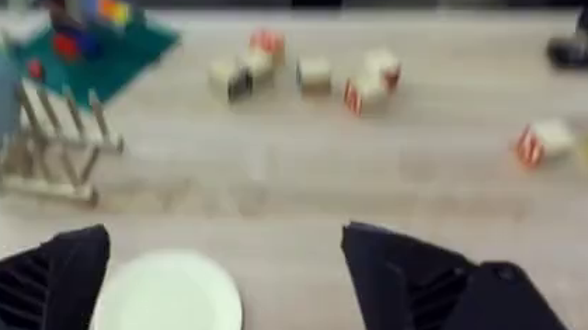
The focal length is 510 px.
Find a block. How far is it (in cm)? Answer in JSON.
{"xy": [230, 75], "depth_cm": 52.8}
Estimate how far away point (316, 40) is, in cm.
60.8
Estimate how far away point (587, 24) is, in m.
0.551
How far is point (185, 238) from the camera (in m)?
0.449
